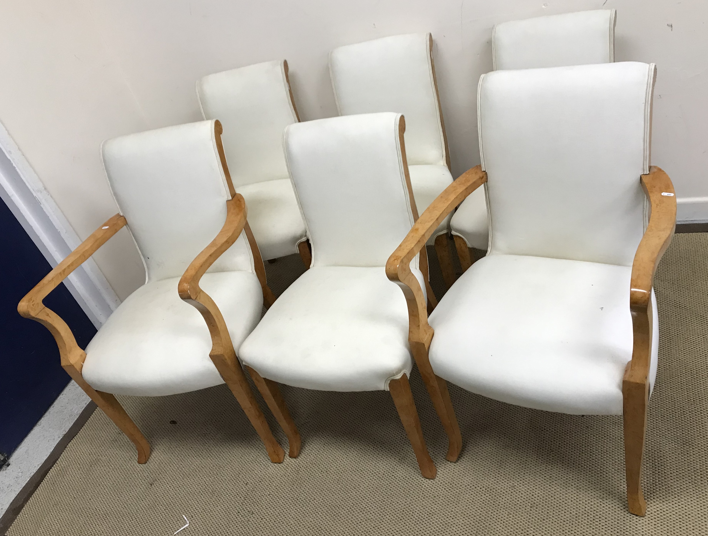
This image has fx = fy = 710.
The chair back upholstery at (566,159) and the curved wooden armrest at (650,263): distance (centimetres)? No need to be exact. Don't use digits.

Forty-one centimetres

I'd like to know which is nearer the camera: the chair back upholstery at (566,159) or the curved wooden armrest at (650,263).

The curved wooden armrest

Find the distance between the chair seat cushion at (538,333) and the camera. Measure in centimetres. No need to be exact. Don't use digits.

One hundred sixty-two centimetres

depth from camera for the spot at pixel (176,418)
Measure in centimetres. No need to be exact. Don't use digits.

Two hundred thirty-six centimetres

What's the distance between the spot at pixel (551,77) and the chair seat cushion at (538,333) (centimetres)? No need to be exact. Don't use digits.

Sixty-three centimetres

So how far away from us is the spot at pixel (551,77) in this picture (centimetres)? No need to be exact. Don't use digits.

One hundred seventy-four centimetres

Depth of the spot at pixel (545,88) from the viewer (centimetres)? No need to be exact. Don't use digits.

One hundred seventy-four centimetres

Please report the distance between the lens and the spot at pixel (334,141). Measure in centimetres. No need to be exact. Don't use digits.

One hundred ninety-two centimetres

